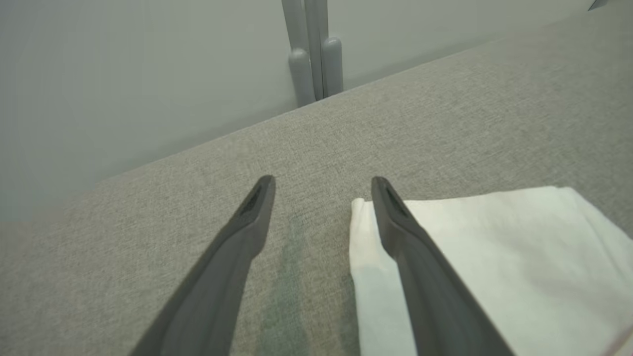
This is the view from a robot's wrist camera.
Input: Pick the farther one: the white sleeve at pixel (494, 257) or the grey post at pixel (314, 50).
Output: grey post
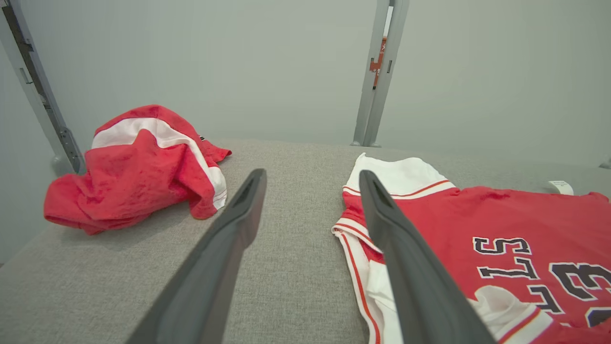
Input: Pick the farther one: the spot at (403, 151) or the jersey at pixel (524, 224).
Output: spot at (403, 151)
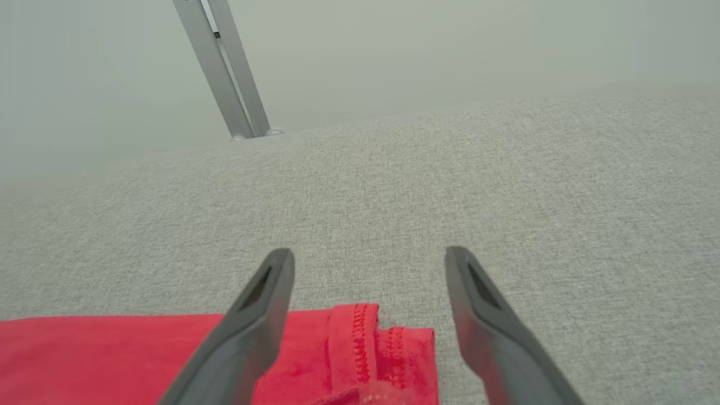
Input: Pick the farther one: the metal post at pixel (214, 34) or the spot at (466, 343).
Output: metal post at pixel (214, 34)
